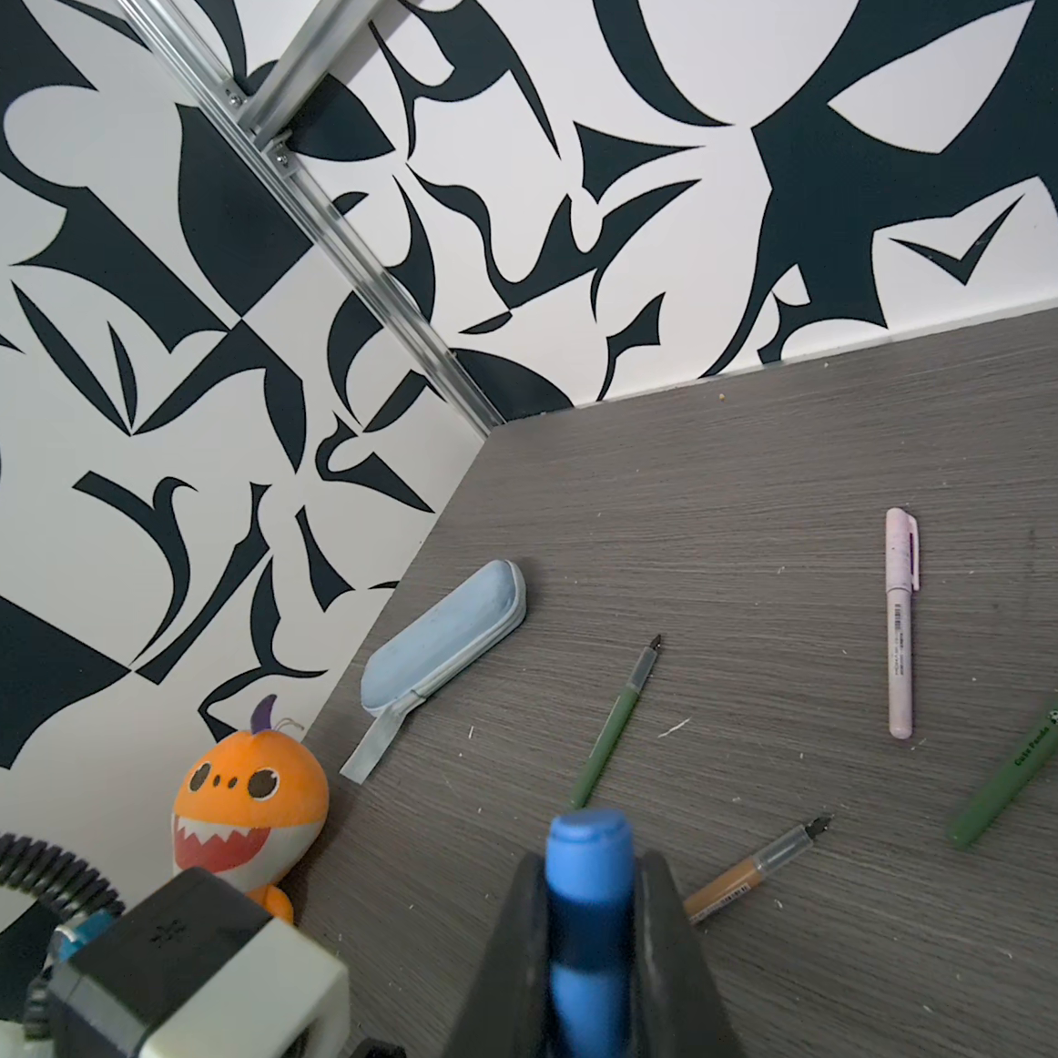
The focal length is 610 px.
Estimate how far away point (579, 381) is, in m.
0.75
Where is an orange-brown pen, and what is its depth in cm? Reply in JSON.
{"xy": [758, 866], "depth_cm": 30.9}
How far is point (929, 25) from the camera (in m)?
0.37
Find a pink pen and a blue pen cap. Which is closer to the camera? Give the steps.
Pink pen: at (901, 625), depth ≈ 33.9 cm
Blue pen cap: at (588, 846), depth ≈ 8.5 cm
Comparison: 8.5 < 33.9
Answer: blue pen cap
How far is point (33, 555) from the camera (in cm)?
53.3
